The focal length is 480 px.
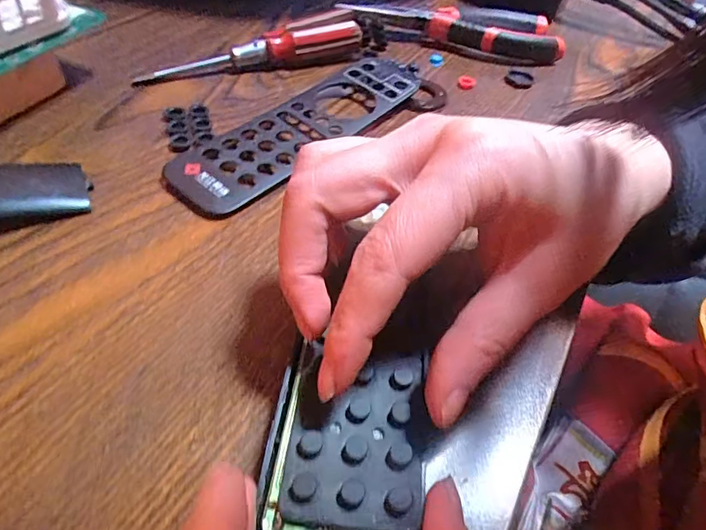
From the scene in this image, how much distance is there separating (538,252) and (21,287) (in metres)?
0.180

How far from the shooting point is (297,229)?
0.454 ft

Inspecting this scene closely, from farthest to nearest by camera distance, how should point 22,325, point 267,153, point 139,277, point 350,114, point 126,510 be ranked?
point 350,114 > point 267,153 > point 139,277 > point 22,325 > point 126,510

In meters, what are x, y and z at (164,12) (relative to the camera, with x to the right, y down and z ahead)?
(-0.122, -0.163, 0.313)

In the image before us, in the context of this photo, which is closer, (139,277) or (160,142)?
(139,277)

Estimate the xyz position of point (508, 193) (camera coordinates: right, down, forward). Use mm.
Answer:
(40, -19, 126)

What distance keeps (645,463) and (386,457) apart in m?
0.208

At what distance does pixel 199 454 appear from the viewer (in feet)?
0.482

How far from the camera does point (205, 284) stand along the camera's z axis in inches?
7.43

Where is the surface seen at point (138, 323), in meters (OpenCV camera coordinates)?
(-0.077, 0.021, 0.174)

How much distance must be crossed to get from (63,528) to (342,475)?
0.254 ft

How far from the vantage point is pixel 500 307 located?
13.9cm

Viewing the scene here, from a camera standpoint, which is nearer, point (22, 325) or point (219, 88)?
point (22, 325)

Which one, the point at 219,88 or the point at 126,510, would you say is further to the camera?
the point at 219,88

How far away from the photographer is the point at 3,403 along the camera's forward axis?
150 mm

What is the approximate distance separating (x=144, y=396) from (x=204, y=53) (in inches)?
9.08

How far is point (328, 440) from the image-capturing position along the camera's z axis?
138 mm

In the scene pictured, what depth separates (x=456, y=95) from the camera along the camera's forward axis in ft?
0.985

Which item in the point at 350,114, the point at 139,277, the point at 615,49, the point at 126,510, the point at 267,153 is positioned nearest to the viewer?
the point at 126,510

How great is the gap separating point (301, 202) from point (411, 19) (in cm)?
24.9

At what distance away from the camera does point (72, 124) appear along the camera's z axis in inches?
9.53

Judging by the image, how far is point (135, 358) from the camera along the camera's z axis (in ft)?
0.542

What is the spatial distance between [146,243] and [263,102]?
0.386 feet
